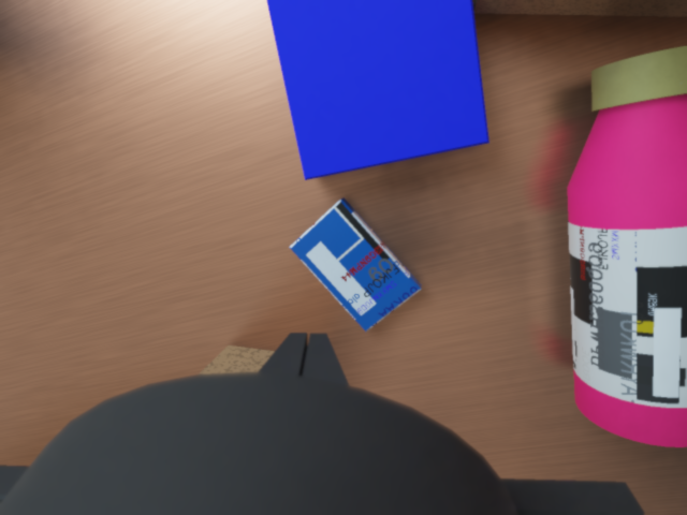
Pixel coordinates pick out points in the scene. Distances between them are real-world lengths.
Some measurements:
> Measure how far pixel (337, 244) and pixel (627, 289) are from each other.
about 4.3 in
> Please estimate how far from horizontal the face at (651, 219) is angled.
about 22°
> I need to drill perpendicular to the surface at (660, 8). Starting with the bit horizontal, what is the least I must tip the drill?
about 0°
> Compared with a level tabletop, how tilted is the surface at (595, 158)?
about 71°
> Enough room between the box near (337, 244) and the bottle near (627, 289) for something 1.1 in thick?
yes
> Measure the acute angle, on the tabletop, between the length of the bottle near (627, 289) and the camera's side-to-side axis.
about 81°
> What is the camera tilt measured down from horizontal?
about 72°
